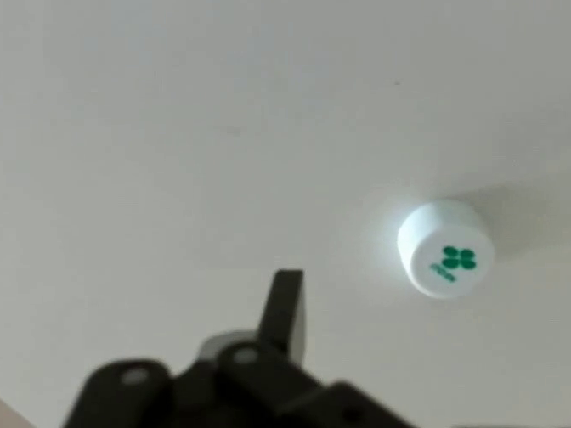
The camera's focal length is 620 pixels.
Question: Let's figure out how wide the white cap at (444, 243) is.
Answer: I'd estimate 2.9 cm.

